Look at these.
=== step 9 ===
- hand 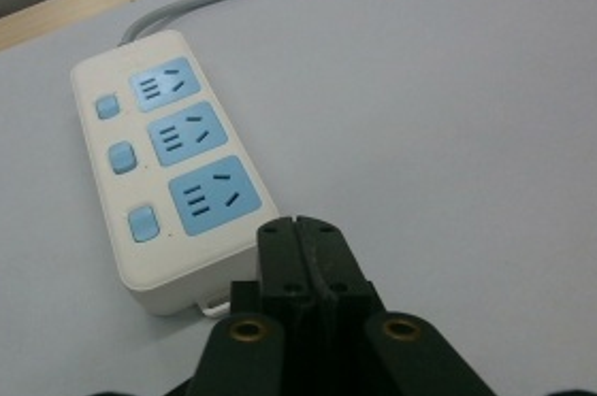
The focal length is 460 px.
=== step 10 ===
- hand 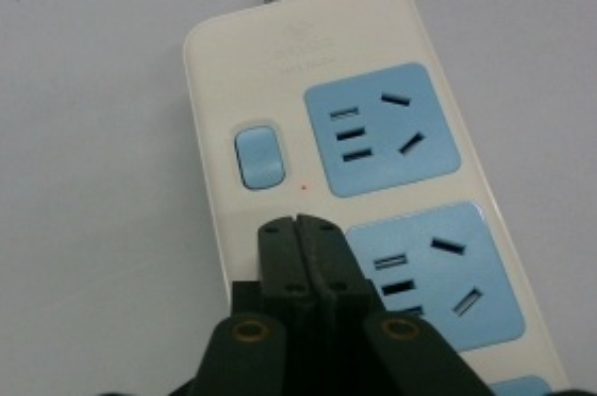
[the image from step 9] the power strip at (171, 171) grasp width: 7.0 centimeters
